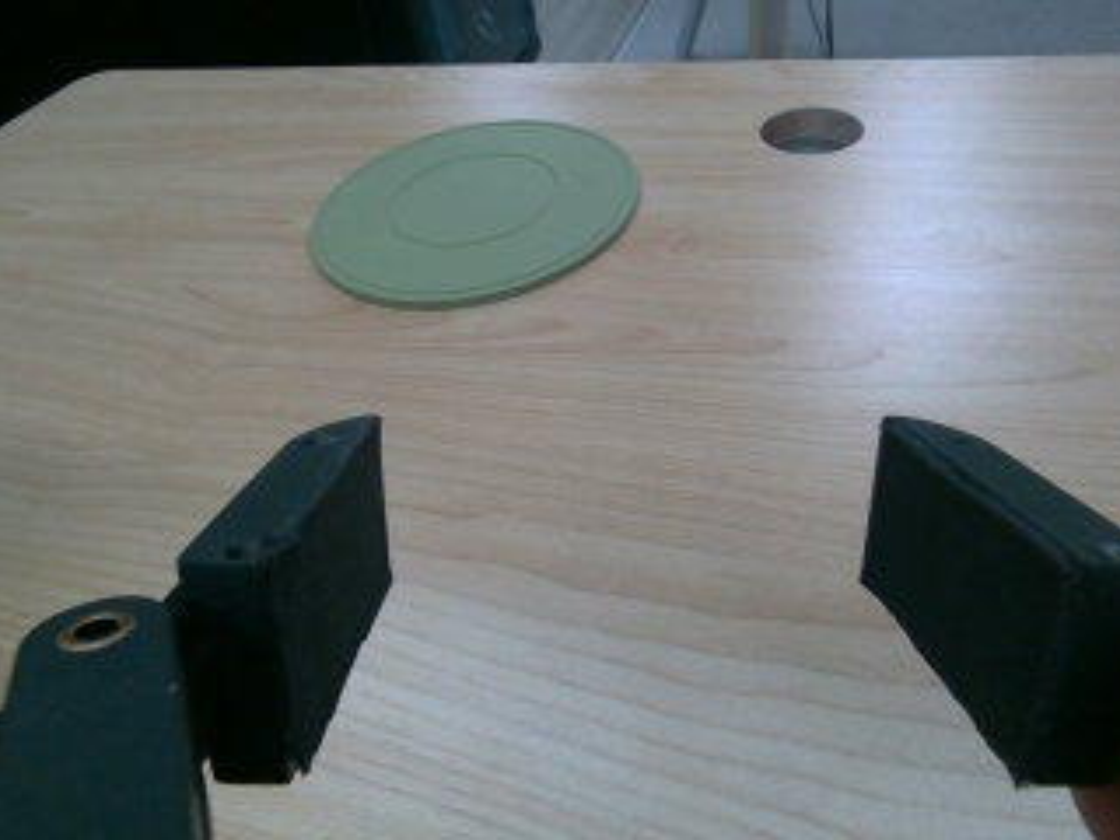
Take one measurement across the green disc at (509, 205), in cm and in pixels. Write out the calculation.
Real size ≈ 15.6 cm
Opposite edges: (313, 255), (636, 174)
Size in pixels = √((636 - 313)² + (255 - 174)²) = 333 px
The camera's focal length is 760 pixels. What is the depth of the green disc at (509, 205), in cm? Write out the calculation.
Distance = focal length · real size / size in pixels = 760 · 15.6 / 333 = 35.6 cm
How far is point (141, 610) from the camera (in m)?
0.066
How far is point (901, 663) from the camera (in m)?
0.191
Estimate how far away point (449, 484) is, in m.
0.251
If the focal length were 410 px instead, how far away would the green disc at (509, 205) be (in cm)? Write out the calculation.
Distance = focal length · real size / size in pixels = 410 · 15.6 / 333 = 19.2 cm
